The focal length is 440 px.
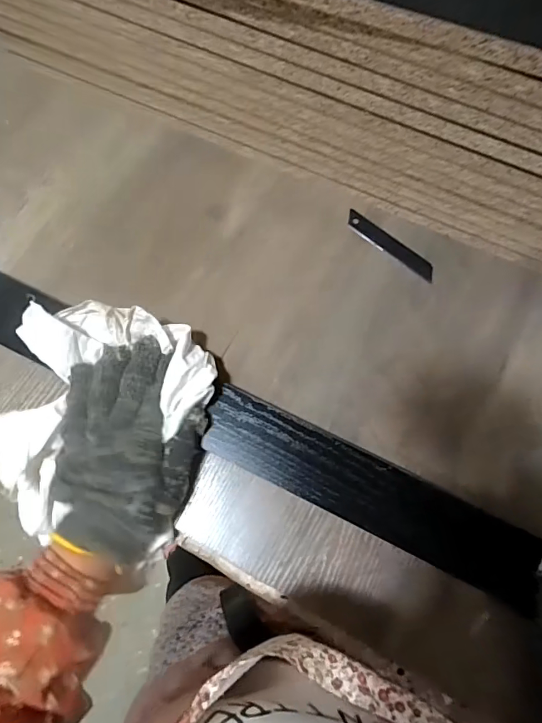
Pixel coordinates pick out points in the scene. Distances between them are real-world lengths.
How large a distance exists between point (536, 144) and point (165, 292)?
305mm

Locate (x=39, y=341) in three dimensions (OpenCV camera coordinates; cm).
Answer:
(-18.6, -1.6, 35.4)

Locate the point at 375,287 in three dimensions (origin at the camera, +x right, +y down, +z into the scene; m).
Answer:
(0.096, -0.067, 0.403)

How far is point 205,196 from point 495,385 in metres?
0.315

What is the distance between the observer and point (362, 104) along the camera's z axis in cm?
32.6

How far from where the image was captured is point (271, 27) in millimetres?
303

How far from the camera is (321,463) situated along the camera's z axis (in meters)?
0.353

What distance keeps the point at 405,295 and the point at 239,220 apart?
0.555ft

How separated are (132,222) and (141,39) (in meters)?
0.145

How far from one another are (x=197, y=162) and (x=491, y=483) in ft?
1.303

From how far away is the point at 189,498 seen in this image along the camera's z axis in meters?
0.357

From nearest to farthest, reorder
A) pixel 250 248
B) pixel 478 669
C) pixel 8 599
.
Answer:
pixel 8 599
pixel 478 669
pixel 250 248

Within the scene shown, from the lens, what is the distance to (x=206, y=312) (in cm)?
39.2

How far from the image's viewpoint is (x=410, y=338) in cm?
38.7

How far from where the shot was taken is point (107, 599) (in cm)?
104.9

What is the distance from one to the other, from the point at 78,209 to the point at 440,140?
324 millimetres

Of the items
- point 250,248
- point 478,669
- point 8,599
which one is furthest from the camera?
point 250,248

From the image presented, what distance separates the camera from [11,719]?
0.248 meters

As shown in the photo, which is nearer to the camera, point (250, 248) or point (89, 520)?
point (89, 520)

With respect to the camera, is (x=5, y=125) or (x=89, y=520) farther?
(x=5, y=125)

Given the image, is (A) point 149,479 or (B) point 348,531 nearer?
(A) point 149,479

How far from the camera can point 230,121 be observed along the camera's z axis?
1.317 feet

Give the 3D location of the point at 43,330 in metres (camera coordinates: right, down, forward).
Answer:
(-0.181, -0.025, 0.352)
